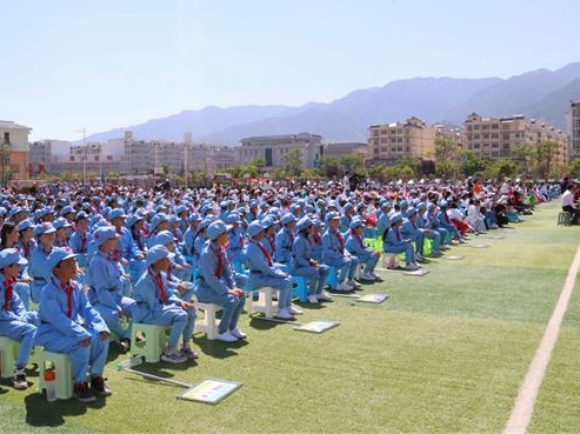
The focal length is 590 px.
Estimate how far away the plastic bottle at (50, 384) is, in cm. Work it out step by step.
Opposite edges: (49, 366), (50, 401)
Real size ≈ 36.7 cm
Size in pixels = √((50 − 49)² + (401 − 366)²) = 35 px
Distance from the camera = focal length × real size / size in pixels = 590 × 36.7 / 35 = 618.7 cm
